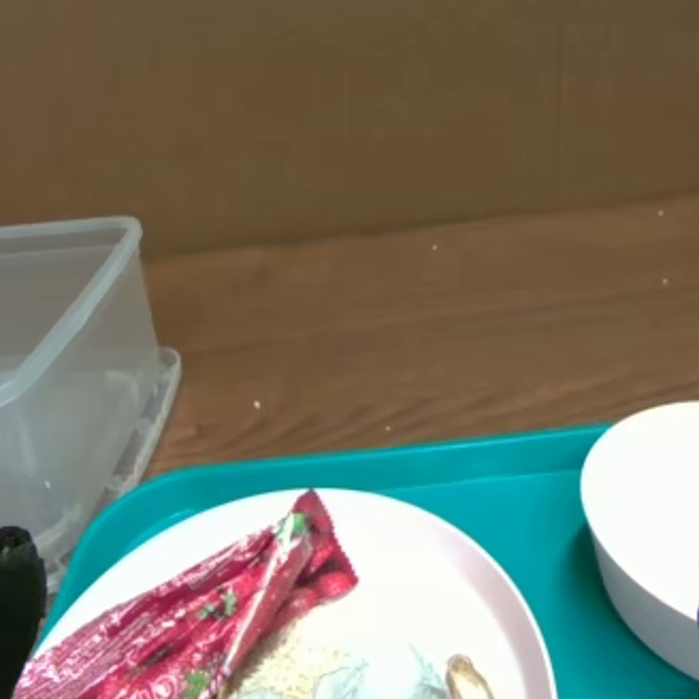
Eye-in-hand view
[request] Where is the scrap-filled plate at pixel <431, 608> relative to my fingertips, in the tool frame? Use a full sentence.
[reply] The TCP reaches the scrap-filled plate at pixel <431, 608> after a tool-frame translation of 0.9 inches to the right, 5.8 inches down and 4.8 inches forward.
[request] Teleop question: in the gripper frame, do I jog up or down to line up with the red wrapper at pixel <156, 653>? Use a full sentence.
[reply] For pointing at the red wrapper at pixel <156, 653>, the required vertical shift in the end effector's frame is down.
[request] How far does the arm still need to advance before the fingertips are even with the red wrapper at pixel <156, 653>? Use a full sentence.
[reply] The approach depth from the fingertips to the red wrapper at pixel <156, 653> is about 3.5 inches.
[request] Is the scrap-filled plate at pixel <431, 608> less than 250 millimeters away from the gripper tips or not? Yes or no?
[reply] Yes
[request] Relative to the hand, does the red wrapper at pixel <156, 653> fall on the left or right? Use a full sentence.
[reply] Relative to the end effector, the red wrapper at pixel <156, 653> falls on the left.
